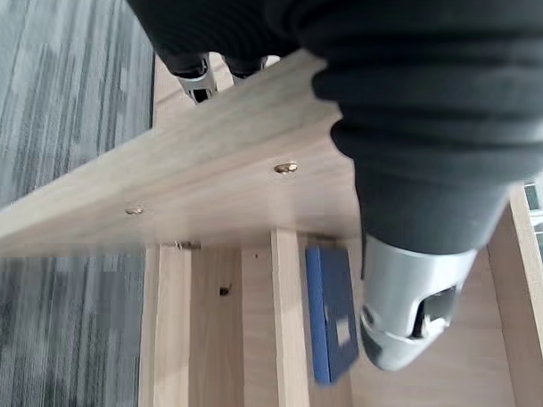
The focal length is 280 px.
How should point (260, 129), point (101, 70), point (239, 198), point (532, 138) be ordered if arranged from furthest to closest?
1. point (101, 70)
2. point (239, 198)
3. point (260, 129)
4. point (532, 138)

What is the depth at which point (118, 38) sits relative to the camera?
89.8 centimetres

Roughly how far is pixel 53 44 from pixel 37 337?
717 millimetres

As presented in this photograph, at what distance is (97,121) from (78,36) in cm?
24.3

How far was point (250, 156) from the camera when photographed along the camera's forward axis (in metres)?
0.111

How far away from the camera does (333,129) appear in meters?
0.077

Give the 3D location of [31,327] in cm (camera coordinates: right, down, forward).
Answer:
(-50.0, 25.9, 57.2)

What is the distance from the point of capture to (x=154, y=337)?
721 millimetres

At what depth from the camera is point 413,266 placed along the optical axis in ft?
0.243

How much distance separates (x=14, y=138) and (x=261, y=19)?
0.800 metres

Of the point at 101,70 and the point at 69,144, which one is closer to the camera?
the point at 69,144

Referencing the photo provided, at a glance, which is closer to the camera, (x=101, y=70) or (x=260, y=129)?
(x=260, y=129)

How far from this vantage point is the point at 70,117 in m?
0.737

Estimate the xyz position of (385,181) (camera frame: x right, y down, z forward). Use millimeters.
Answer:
(28, -5, 69)

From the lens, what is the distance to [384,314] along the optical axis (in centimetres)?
8.4

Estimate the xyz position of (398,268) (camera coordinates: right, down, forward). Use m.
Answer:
(0.036, 0.018, 0.078)

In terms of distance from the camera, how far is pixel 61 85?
73.7cm

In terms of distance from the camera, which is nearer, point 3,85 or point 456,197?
point 456,197

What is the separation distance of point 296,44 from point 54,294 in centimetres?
77.1

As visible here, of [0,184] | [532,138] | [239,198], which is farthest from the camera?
[0,184]

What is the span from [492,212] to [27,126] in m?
0.866

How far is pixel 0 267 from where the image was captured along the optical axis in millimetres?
554

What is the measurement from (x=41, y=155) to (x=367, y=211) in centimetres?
81.8
